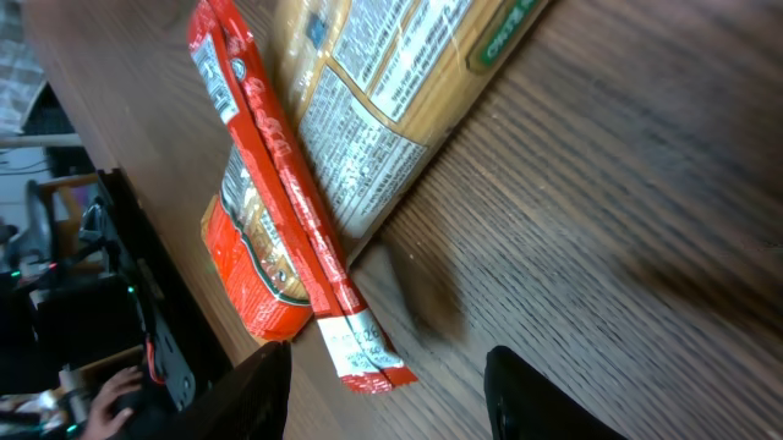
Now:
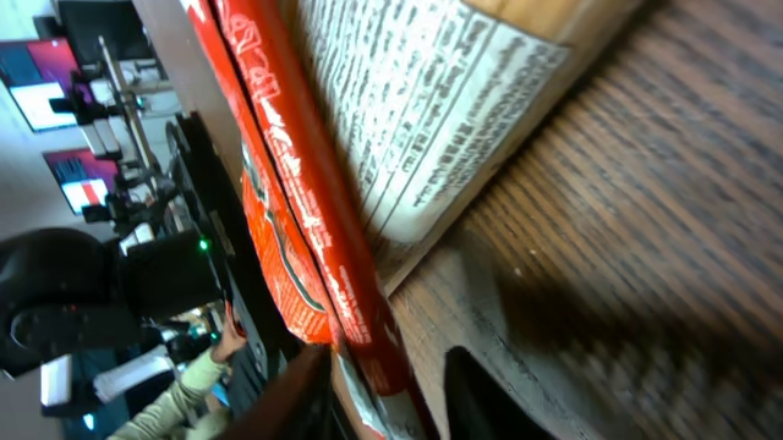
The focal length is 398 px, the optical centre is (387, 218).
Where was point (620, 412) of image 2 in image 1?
[463, 320]
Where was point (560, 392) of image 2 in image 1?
[436, 322]
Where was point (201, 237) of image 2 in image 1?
[127, 282]
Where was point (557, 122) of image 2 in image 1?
[426, 177]
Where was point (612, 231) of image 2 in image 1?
[452, 225]
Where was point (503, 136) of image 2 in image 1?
[404, 180]
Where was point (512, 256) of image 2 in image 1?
[408, 248]
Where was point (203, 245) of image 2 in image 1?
[130, 288]
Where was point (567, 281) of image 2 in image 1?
[435, 255]
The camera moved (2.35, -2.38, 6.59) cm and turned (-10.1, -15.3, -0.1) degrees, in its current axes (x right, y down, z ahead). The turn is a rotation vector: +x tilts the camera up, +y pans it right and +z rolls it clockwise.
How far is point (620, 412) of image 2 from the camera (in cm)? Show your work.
Same point in image 1: (463, 320)
Lens distortion: small
With the camera's turn undone = (463, 320) rotated by (10.1, 15.3, 0.1) degrees = (578, 253)
Parallax in y = 253 - 412 = -159 px
Pixels from centre = 253 - 218 = 35 px
Depth = (focal length × move down - pixels from centre × move ahead) / parallax = (398 × (-2.38) - 35 × 6.59) / (-159) = (-947.24 - 230.65) / (-159) = -1177.89 / (-159) = 7.4 cm
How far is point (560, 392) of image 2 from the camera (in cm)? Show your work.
Same point in image 1: (436, 322)
Lens distortion: small
With the camera's turn undone = (436, 322) rotated by (10.1, 15.3, 0.1) degrees = (547, 254)
Parallax in y = 254 - 392 = -138 px
Pixels from centre = 254 - 218 = 36 px
Depth = (focal length × move down - pixels from centre × move ahead) / parallax = (398 × (-2.38) - 36 × 6.59) / (-138) = (-947.24 - 237.24) / (-138) = -1184.48 / (-138) = 8.6 cm
